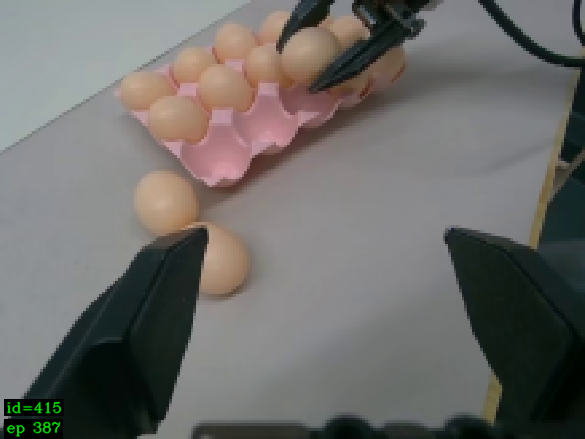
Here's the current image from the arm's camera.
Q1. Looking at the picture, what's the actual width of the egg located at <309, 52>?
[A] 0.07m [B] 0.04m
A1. [B] 0.04m

